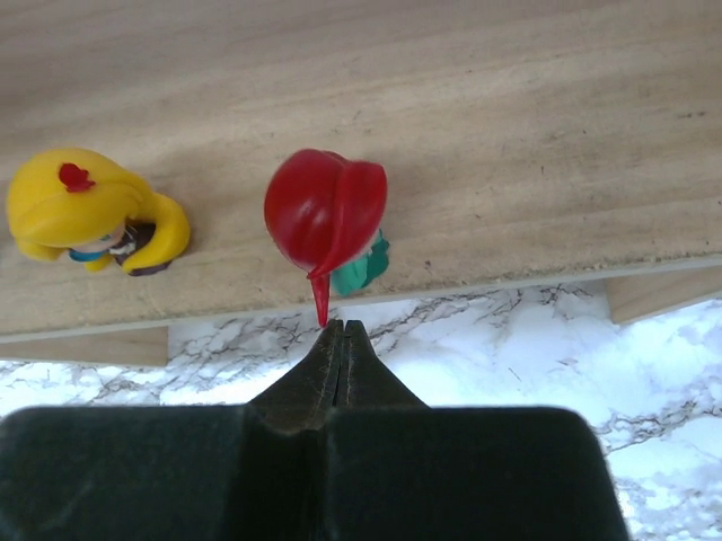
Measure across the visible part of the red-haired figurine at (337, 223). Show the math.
Physical size ≈ 3.2 cm
Edges: (283, 254), (386, 197)
Size in pixels = sqrt((386 - 283)^2 + (254 - 197)^2) = 118 px
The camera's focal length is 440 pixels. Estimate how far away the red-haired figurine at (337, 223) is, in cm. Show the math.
Distance = focal length * physical size / size in pixels = 440 * 3.2 / 118 = 11.9 cm
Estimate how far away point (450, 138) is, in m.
0.164
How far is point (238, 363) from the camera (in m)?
0.378
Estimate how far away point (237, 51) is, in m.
0.189
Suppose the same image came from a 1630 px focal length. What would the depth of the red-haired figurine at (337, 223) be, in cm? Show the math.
Distance = focal length * physical size / size in pixels = 1630 * 3.2 / 118 = 44.2 cm
